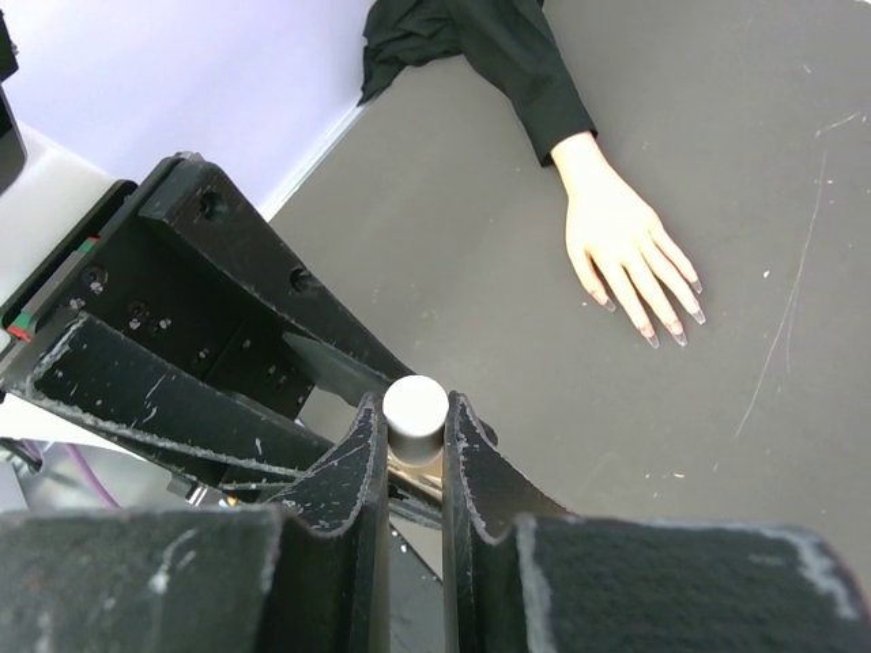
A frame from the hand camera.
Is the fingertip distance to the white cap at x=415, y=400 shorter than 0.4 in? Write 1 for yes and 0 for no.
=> 0
